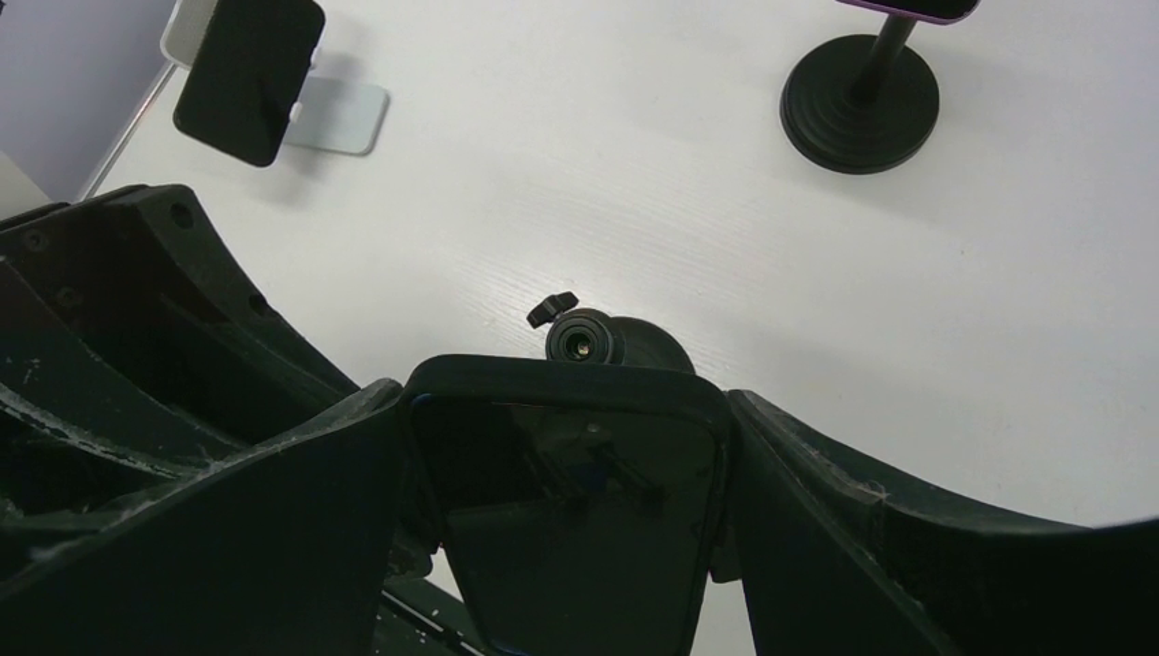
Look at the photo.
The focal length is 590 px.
To fit around the clamp stand at [858, 99], the fingers should spread 11 cm.
From the lens, the dark phone at [263, 33] is about 45 cm away.
In the real scene, the dark phone at [263, 33] and the clamp stand at [858, 99] are separated by 45 cm, point to point.
